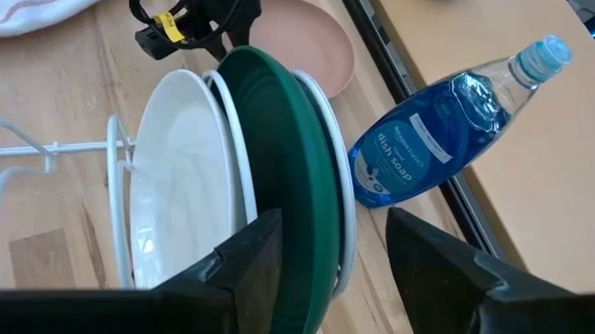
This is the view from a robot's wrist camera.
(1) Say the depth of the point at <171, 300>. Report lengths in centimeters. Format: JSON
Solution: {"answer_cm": 3.9}
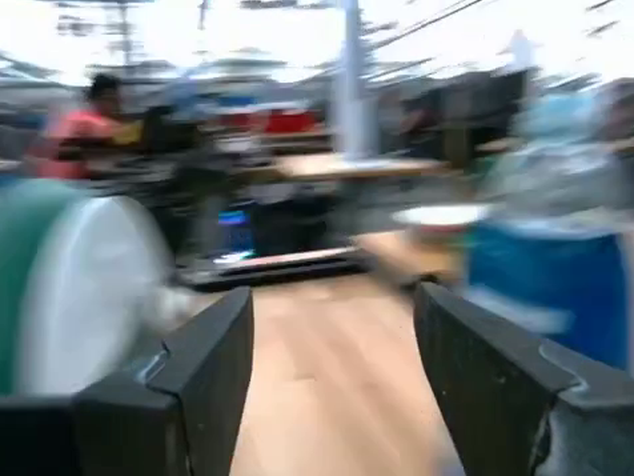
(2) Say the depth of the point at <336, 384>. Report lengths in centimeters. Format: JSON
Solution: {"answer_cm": 44.7}
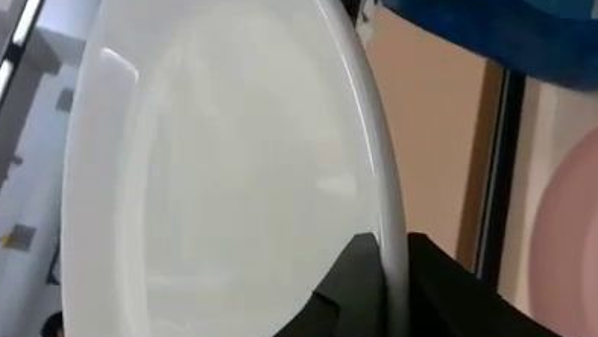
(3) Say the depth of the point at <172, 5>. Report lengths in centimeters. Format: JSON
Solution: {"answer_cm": 19.2}
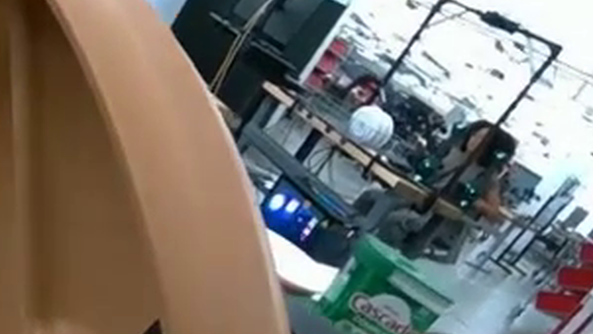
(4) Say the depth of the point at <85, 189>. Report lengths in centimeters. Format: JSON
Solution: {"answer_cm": 14.4}
